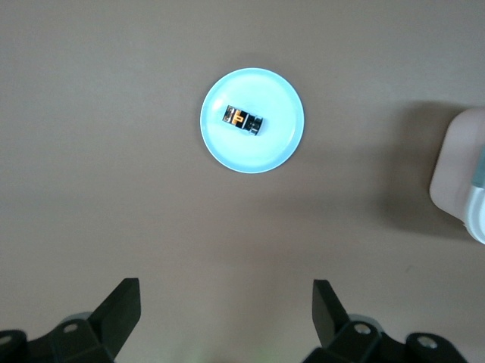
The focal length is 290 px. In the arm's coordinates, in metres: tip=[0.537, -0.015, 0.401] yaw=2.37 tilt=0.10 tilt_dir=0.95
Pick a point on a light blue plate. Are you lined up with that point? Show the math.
Light blue plate: at (256, 91)
Where the gripper would land: (236, 177)
Offset right in the image ≈ 0.040 m
Offset up in the image ≈ 0.159 m
Image right, in the arm's axes = (cos(yaw), sin(yaw)) = (cos(2.37), sin(2.37)) = (-0.717, 0.697)
Image up, in the arm's axes = (-sin(yaw), cos(yaw)) = (-0.697, -0.717)
Move = offset right × image right + offset up × image up = 0.040 × (-0.717, 0.697) + 0.159 × (-0.697, -0.717) = (-0.140, -0.086) m
Goal = tip + move = (0.537, -0.015) + (-0.140, -0.086) = (0.397, -0.101) m
Distance to move = √((-0.140)² + (-0.086)²) = 0.164 m
Lined up (within 0.02 m)? 0.164 ≥ 0.02, so no
